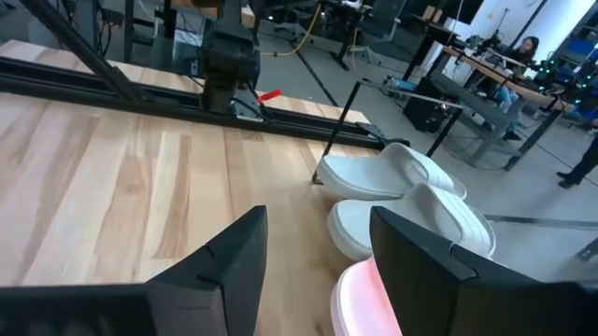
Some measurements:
| sideways and up-down end effector shift to the pink slide near <363, 299> (cm; use signs: + is right and down) | 4.9, 15.2 |
| hand lateral shift for the grey slides near <402, 173> (cm; use signs: + is right) | 14.6 |
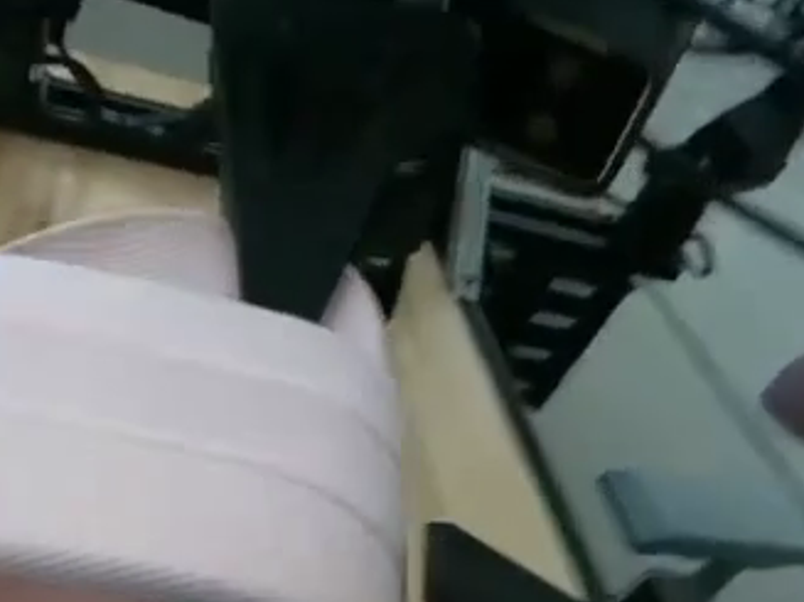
| sideways and up-down end effector shift to the strap near <87, 433> (cm; use signs: + is right and down) | -3.2, -2.4 |
